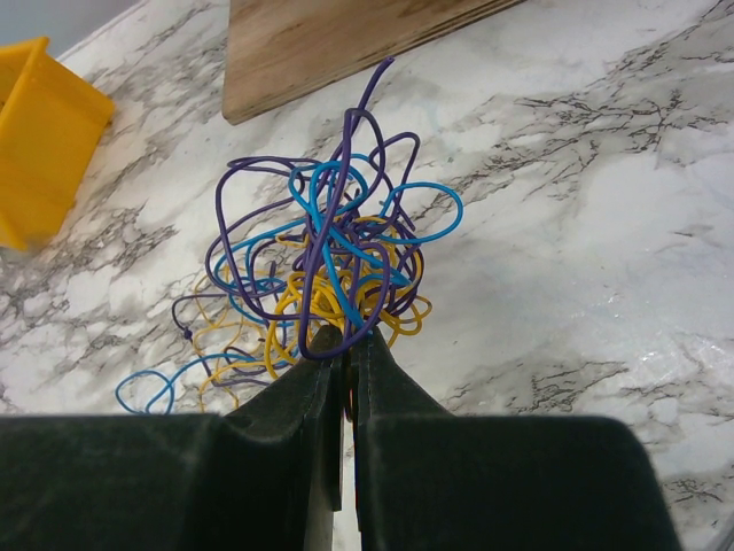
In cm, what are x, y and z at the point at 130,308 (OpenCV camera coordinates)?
(-18.1, 2.3, 33.8)

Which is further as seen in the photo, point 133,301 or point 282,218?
point 133,301

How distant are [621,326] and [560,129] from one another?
109mm

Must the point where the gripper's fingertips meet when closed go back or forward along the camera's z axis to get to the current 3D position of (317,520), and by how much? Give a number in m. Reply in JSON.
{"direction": "back", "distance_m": 0.085}

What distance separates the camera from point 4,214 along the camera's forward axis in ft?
1.22

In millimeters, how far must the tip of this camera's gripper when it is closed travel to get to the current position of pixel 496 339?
95

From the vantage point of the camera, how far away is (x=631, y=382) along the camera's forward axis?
186mm

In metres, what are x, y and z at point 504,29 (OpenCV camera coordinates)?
(0.082, -0.153, 0.274)

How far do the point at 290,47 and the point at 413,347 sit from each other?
0.817ft

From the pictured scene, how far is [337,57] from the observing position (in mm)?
313

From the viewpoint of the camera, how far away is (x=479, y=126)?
25.9cm

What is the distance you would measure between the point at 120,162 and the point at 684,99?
0.43 metres

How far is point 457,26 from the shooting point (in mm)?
288

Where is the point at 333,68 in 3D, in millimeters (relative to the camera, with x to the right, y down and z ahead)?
(-26, -146, 313)

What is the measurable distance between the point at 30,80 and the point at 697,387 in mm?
507

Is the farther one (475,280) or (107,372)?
(107,372)

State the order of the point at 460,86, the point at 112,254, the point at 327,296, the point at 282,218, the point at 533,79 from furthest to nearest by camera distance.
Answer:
the point at 112,254 > the point at 282,218 > the point at 460,86 > the point at 533,79 > the point at 327,296

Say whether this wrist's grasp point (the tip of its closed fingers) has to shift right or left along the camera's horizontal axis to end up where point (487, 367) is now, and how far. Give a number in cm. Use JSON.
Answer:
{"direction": "right", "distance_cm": 6.2}

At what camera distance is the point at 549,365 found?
0.20 meters

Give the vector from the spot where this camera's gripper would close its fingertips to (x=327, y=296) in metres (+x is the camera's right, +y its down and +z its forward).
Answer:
(-0.007, -0.014, -0.012)

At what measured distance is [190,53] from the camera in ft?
1.39

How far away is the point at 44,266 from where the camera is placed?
40.9 cm

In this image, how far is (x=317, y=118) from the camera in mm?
319

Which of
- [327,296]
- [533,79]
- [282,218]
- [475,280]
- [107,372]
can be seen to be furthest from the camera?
[107,372]

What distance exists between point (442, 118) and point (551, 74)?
6.4 cm

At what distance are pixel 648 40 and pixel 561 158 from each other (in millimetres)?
78

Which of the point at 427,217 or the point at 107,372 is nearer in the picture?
the point at 427,217
